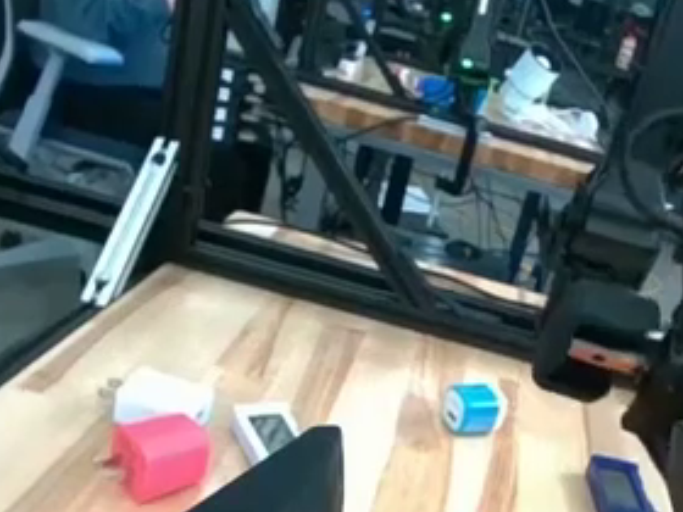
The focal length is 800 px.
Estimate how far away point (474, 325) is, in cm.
69.6
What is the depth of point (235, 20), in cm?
61.2
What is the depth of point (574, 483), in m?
0.537
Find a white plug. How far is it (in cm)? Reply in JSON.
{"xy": [152, 396], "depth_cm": 45.9}
